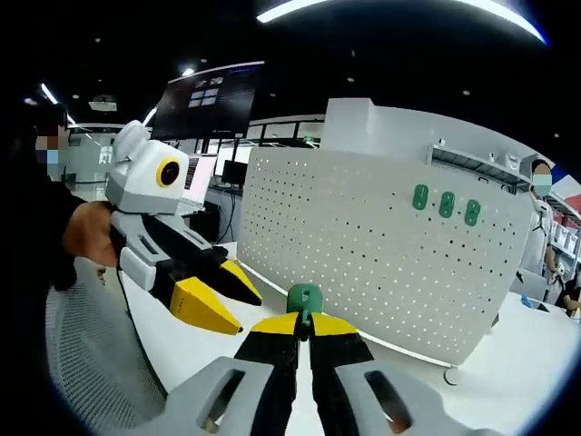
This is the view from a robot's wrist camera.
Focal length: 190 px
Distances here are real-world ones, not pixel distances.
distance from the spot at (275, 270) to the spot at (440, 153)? Looks like 2.308 m.
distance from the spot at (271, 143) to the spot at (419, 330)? Looks like 4.859 m.
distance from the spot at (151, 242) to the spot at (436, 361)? Looks like 0.513 m.
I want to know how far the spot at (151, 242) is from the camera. The depth is 0.109 m.
